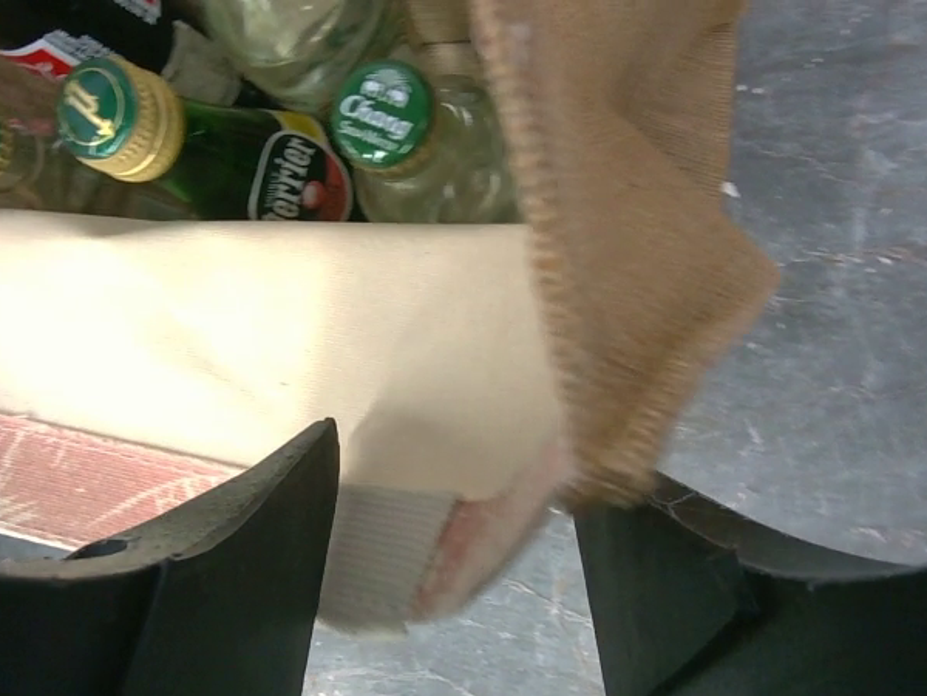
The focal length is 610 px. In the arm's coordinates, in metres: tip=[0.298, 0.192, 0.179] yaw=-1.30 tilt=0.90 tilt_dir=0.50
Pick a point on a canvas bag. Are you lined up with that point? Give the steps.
Canvas bag: pixel (501, 370)
Going straight down, the gripper lands at: (451, 441)
Error right in the image ≈ 0.012 m
Error up in the image ≈ 0.017 m
Image right, in the arm's axes = (cos(yaw), sin(yaw)) = (cos(-1.30), sin(-1.30)) = (0.267, -0.964)
Image up, in the arm's axes = (-sin(yaw), cos(yaw)) = (0.964, 0.267)
Move = error right × image right + error up × image up = 0.012 × (0.267, -0.964) + 0.017 × (0.964, 0.267) = (0.020, -0.007) m
Target = tip + move = (0.298, 0.192) + (0.020, -0.007) = (0.318, 0.185) m
Distance to move = √(0.020² + (-0.007)²) = 0.021 m
Lined up (within 0.02 m)? 0.021 ≥ 0.02, so no
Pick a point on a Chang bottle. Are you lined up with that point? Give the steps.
Chang bottle: pixel (281, 31)
Going straight down, the gripper lands at: (451, 441)
Error right in the image ≈ -0.080 m
Error up in the image ≈ 0.138 m
Image right, in the arm's axes = (cos(yaw), sin(yaw)) = (cos(-1.30), sin(-1.30)) = (0.267, -0.964)
Image up, in the arm's axes = (-sin(yaw), cos(yaw)) = (0.964, 0.267)
Move = error right × image right + error up × image up = -0.080 × (0.267, -0.964) + 0.138 × (0.964, 0.267) = (0.112, 0.114) m
Target = tip + move = (0.298, 0.192) + (0.112, 0.114) = (0.410, 0.306) m
Distance to move = √(0.112² + 0.114²) = 0.160 m
Lined up (within 0.02 m)? 0.160 ≥ 0.02, so no
